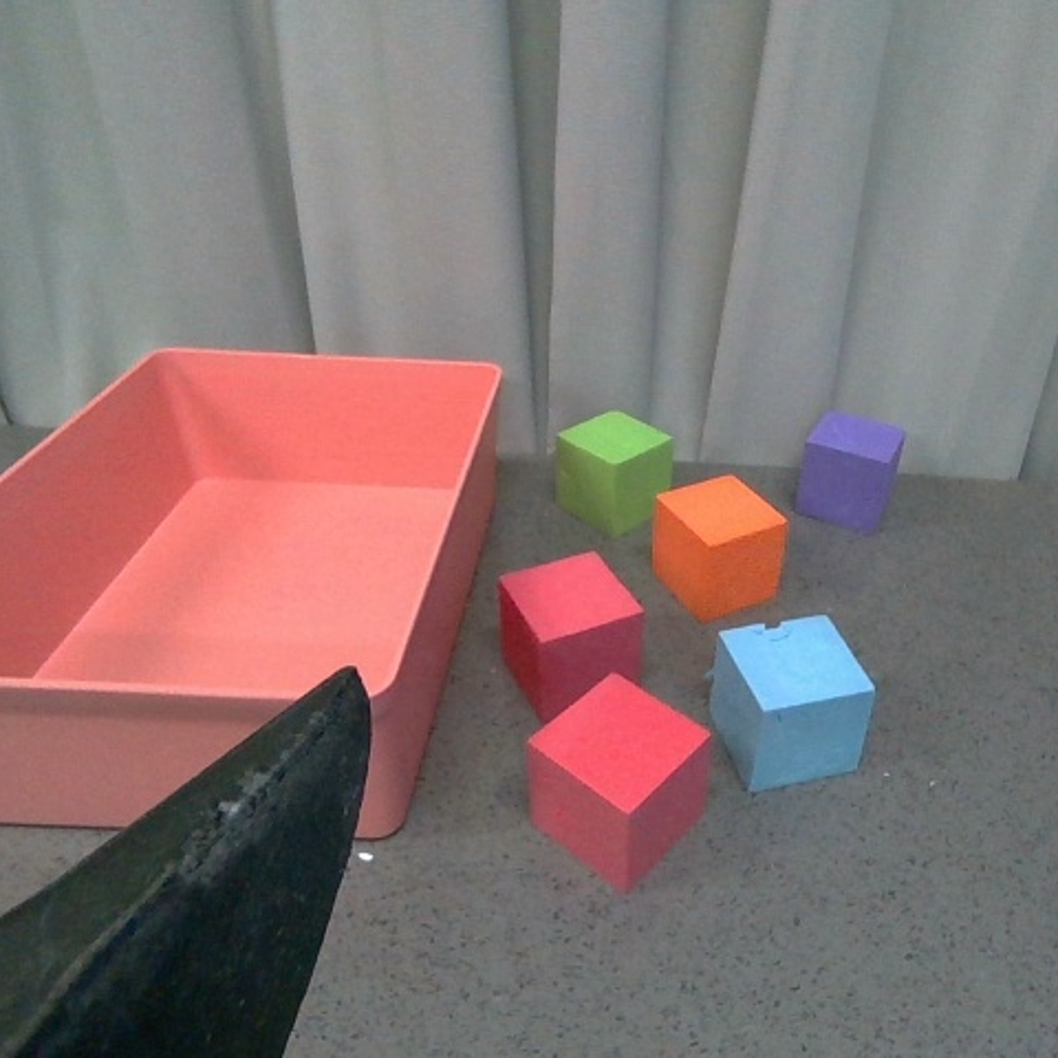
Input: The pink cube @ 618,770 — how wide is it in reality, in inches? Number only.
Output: 3.2
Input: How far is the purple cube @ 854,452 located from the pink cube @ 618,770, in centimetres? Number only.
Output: 33.4
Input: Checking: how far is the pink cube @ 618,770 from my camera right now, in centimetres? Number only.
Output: 37.7
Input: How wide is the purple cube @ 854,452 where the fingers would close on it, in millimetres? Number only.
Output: 67
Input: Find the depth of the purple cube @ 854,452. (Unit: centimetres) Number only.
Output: 62.4
